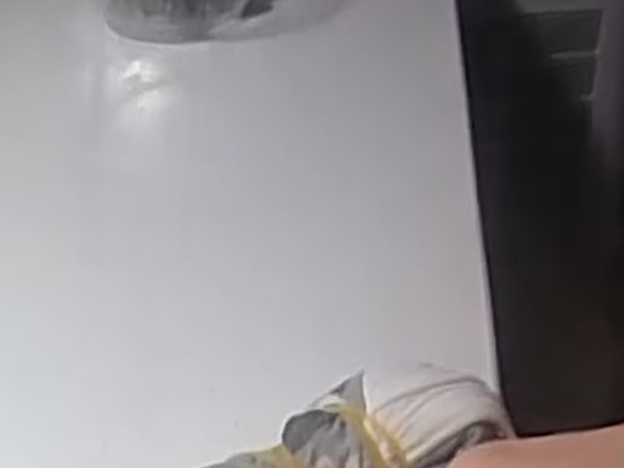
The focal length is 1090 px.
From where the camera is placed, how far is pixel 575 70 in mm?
840

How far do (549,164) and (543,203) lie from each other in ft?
0.143

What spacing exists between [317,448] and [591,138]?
0.684 m

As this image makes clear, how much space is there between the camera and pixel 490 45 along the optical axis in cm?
81.0

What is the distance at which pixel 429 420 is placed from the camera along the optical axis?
27.2 cm

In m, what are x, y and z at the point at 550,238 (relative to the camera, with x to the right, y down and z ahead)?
(0.214, 0.004, 0.969)

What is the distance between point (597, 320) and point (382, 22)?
509 millimetres

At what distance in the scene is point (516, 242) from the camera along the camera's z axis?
969 millimetres

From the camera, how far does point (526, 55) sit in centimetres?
82.6

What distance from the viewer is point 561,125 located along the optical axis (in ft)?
2.905

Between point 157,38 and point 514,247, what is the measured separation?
1.614ft

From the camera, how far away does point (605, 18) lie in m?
0.813

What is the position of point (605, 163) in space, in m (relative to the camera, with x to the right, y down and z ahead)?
(0.250, -0.059, 0.925)

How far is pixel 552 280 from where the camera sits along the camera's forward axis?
993 millimetres

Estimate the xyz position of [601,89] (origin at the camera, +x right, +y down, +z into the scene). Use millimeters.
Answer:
(225, -112, 853)

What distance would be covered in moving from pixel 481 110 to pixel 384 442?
62.5cm

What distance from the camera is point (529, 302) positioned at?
1004 millimetres

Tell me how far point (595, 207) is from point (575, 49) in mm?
183
